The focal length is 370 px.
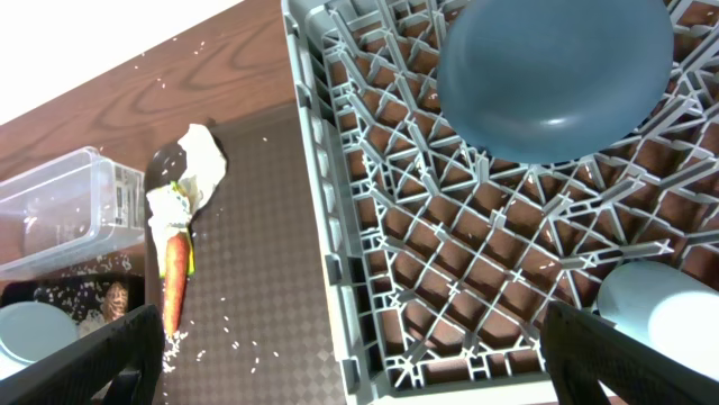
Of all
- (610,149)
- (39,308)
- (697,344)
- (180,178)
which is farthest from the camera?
(180,178)

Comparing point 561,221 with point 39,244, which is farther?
point 39,244

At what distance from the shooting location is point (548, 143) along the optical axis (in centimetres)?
30.8

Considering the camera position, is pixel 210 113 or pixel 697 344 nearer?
pixel 697 344

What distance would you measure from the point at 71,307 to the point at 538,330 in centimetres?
68.9

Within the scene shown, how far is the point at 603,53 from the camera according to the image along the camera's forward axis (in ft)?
0.940

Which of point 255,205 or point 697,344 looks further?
point 255,205

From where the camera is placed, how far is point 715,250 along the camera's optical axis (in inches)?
12.57

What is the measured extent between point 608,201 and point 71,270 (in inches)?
29.89

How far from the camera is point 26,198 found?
595 mm

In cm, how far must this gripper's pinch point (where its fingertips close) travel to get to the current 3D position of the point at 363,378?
27.6

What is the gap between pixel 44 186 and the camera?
565 mm

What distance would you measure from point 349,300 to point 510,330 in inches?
6.49

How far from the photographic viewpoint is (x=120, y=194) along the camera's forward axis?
20.32 inches

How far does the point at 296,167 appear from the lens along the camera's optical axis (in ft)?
1.604

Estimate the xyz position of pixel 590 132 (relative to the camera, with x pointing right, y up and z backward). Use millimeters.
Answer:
(193, 56, -298)

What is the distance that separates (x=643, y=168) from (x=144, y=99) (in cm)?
70.6

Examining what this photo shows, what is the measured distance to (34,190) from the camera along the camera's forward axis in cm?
57.6

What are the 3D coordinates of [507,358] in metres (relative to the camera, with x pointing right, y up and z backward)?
(0.149, -0.155, -0.357)

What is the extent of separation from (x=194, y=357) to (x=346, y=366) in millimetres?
270

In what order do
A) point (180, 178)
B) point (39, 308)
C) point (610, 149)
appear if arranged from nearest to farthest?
point (610, 149)
point (39, 308)
point (180, 178)

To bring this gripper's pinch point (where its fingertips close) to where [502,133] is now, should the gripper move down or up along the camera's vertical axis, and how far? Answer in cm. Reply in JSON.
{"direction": "up", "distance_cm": 9.4}

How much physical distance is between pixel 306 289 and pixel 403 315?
126 millimetres

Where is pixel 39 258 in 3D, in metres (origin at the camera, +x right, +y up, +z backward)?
(-0.437, -0.080, -0.499)

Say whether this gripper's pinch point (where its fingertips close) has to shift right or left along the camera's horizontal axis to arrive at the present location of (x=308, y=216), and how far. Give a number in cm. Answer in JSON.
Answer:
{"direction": "left", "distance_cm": 6.1}

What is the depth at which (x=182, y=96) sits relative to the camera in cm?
59.2

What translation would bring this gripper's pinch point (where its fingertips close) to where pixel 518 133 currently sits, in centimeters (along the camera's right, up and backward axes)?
(13.9, 9.2, -21.7)
